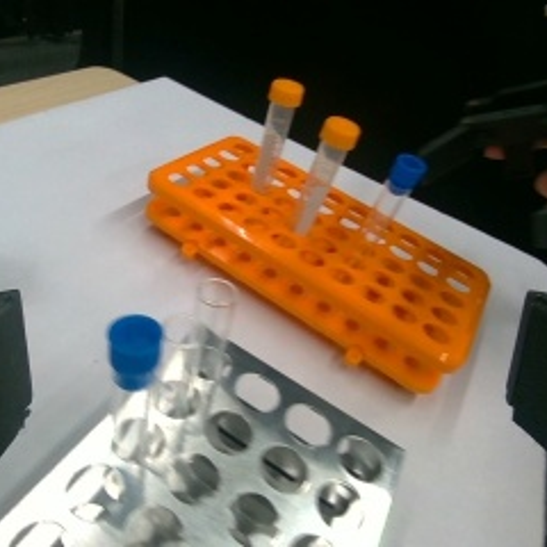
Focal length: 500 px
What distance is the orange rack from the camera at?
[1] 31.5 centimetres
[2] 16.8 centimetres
1
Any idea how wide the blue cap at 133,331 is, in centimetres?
1.3 centimetres
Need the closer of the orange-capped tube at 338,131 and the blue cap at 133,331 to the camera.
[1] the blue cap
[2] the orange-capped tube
1
